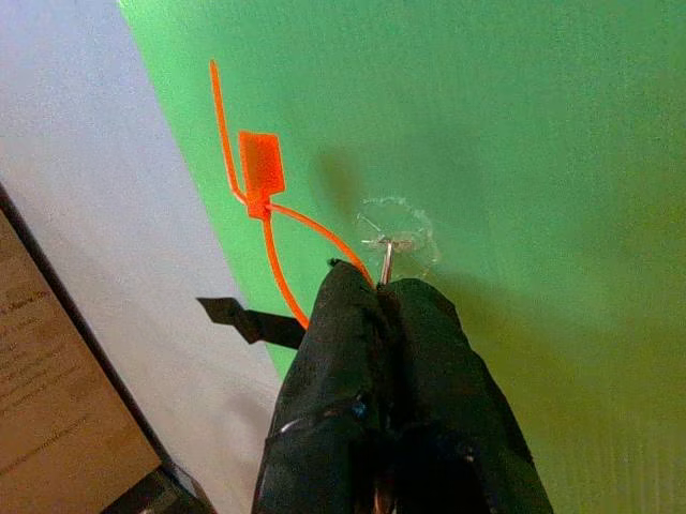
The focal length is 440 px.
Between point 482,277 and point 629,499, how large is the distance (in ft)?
0.230

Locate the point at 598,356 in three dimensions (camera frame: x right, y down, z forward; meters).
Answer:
(0.056, 0.023, 0.095)

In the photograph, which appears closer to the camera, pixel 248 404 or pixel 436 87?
pixel 436 87

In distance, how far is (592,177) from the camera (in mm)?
80

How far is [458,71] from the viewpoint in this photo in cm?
8.7

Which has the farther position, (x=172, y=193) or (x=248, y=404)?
(x=248, y=404)

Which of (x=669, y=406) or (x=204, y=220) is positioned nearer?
(x=669, y=406)

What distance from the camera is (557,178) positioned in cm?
8.4

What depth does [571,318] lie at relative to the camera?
9.4cm

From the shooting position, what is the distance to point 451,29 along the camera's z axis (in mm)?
84

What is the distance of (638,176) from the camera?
0.076m

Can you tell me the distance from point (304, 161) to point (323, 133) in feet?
0.040

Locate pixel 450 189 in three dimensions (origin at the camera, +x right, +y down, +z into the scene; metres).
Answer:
(0.025, -0.014, 0.100)

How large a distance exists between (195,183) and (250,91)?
71 mm

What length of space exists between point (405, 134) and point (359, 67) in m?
0.019

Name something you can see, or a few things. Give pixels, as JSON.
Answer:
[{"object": "clear stick-on hook", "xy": [391, 239]}]

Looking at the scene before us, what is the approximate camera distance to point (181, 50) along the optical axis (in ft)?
0.487

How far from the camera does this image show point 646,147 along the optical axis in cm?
7.3
